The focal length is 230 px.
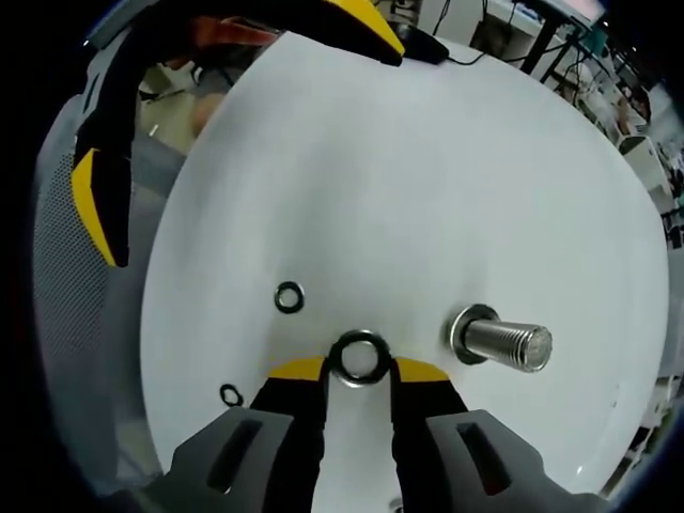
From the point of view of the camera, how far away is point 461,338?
109mm

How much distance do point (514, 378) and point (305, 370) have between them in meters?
0.145

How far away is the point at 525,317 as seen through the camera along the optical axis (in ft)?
0.402

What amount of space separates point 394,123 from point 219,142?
0.148m

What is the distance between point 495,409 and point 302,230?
18.5cm

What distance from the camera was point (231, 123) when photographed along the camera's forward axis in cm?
15.7

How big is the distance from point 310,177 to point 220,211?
0.069 m

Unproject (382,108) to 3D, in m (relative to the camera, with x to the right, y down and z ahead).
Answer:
(0.026, -0.125, 0.154)

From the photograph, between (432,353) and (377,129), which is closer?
(432,353)

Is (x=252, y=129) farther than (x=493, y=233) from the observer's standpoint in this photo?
Yes

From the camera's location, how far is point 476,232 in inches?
5.27

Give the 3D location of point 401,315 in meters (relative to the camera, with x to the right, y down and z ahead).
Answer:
(0.029, 0.031, 0.126)

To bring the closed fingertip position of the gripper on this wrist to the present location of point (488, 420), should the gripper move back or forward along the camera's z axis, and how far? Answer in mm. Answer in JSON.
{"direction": "back", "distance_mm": 78}

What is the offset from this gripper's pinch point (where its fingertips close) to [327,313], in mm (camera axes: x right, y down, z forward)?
(-17, -32, 2)

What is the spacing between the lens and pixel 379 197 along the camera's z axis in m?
0.139

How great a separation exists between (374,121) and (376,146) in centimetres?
2.7

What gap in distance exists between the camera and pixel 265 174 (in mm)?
145

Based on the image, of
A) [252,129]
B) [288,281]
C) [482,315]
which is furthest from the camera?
[252,129]

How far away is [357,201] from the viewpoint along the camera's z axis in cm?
13.9

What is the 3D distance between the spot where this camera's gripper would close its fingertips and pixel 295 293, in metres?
0.056

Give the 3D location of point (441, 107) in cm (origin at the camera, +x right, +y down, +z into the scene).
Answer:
(8.0, -13.6, 15.4)

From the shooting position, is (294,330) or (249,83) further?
(249,83)

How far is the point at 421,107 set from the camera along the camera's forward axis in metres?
0.154

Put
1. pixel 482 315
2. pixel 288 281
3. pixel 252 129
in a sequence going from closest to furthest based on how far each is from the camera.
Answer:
pixel 482 315, pixel 288 281, pixel 252 129

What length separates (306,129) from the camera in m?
0.151

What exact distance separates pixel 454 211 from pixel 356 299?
86 mm

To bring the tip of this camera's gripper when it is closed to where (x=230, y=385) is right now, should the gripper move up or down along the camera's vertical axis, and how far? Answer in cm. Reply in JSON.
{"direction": "down", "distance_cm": 2.1}
